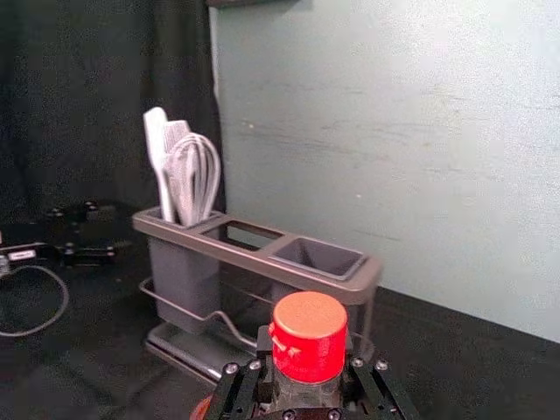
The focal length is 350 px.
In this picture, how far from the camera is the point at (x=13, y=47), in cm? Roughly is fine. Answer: 67 centimetres
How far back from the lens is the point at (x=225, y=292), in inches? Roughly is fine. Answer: 20 inches
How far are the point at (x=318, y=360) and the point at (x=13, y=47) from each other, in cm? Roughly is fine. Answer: 86 centimetres
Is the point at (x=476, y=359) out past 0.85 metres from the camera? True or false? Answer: False
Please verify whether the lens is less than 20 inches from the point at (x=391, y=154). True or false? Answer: False
